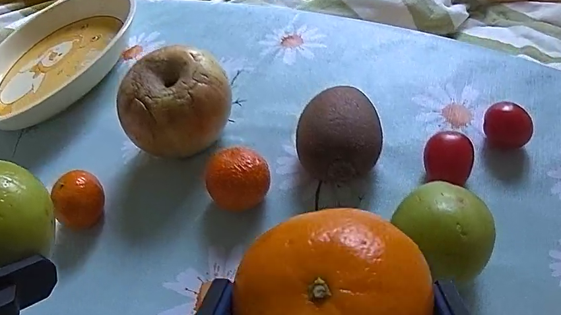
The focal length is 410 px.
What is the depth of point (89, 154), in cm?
26.2
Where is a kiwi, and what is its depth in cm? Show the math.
Position in the image: (338, 135)
Edges: (295, 146), (381, 124)
Size in pixels = √((381 - 295)² + (146 - 124)²) = 89 px
True size ≈ 5.0 cm
Distance from the camera = focal length · true size / size in pixels = 410 · 5.0 / 89 = 23.0 cm
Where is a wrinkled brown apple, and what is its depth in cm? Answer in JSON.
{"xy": [175, 111], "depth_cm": 21.0}
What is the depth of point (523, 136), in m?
0.232
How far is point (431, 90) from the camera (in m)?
0.281
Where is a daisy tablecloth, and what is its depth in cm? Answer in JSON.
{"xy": [558, 212], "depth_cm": 21.9}
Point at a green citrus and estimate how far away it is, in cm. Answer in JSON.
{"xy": [443, 229], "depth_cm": 17.0}
